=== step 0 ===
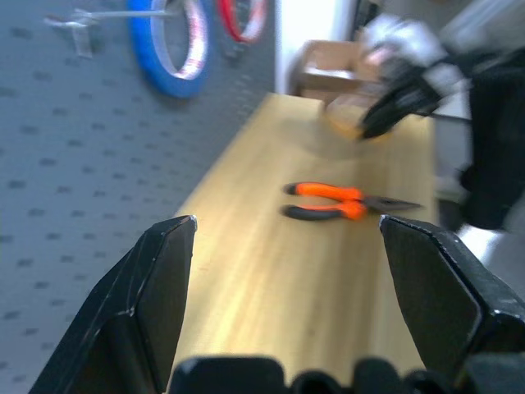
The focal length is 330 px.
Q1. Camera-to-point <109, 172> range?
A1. 26.8 centimetres

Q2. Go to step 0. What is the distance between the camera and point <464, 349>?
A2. 6.5 centimetres

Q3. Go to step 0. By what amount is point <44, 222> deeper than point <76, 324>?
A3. 15.9 centimetres

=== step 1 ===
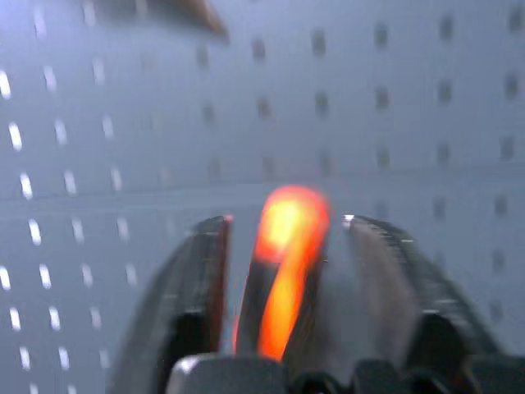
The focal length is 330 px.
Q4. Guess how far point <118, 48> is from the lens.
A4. 15.5 centimetres

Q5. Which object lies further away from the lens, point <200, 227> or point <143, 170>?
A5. Point <143, 170>

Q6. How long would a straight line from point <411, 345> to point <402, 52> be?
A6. 13.3 centimetres

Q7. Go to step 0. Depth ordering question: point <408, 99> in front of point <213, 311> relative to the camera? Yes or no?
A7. No

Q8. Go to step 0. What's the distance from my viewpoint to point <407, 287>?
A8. 8.9 centimetres

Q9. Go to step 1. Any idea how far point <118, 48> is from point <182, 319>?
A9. 14.4 centimetres

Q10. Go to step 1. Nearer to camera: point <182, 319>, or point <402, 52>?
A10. Point <182, 319>

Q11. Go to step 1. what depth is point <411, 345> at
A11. 6.7 centimetres

